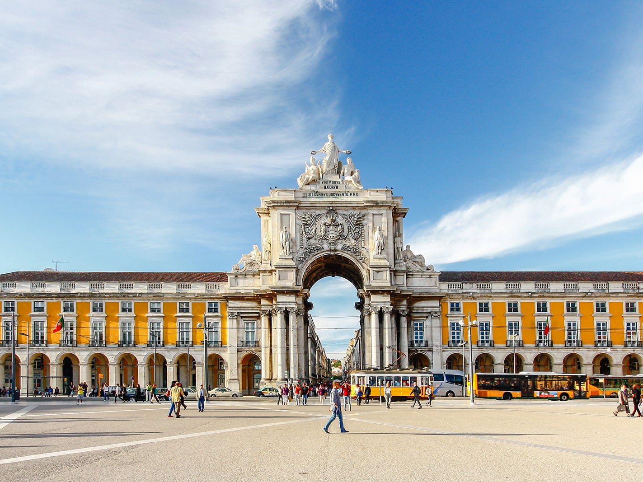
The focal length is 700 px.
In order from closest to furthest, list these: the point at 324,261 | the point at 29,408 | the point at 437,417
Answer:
the point at 437,417 → the point at 29,408 → the point at 324,261

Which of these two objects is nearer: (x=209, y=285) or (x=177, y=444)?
(x=177, y=444)

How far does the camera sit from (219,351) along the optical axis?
78.1 m

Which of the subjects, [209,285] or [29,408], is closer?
[29,408]

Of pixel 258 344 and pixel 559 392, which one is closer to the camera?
pixel 559 392

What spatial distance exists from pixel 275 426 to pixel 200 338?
51.2m

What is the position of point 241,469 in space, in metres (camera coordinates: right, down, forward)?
(-1.88, 5.39, 16.51)

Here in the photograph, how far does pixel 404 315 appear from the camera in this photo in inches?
2976

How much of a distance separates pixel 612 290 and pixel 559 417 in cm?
4850

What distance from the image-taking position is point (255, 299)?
256 ft

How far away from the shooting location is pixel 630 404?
47.2 metres

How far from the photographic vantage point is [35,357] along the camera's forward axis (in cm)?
7811

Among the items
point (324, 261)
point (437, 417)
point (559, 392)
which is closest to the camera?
point (437, 417)

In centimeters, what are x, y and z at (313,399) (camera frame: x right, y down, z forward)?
(-75, 1472, 6490)

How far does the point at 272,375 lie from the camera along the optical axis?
74.3 m

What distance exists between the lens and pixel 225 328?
78549 millimetres

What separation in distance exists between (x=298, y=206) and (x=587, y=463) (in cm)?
5917

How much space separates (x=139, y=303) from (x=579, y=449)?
6565cm

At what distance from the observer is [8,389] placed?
75263 mm

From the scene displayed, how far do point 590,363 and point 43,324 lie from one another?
6077 centimetres

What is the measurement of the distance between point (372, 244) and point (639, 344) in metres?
31.8

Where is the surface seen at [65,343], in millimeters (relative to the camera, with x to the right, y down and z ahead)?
(-28303, 11357, 77783)

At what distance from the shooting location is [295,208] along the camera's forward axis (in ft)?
246
